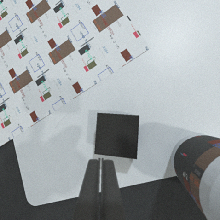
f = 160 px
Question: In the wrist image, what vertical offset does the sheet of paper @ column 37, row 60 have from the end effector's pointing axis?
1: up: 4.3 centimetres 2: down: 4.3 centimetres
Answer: 1: up: 4.3 centimetres

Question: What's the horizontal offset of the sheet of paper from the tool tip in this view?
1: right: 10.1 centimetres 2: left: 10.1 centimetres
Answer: 2: left: 10.1 centimetres

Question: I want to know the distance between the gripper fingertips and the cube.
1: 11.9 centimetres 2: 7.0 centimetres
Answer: 2: 7.0 centimetres

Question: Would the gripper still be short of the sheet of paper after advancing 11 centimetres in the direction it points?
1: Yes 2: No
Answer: 1: Yes

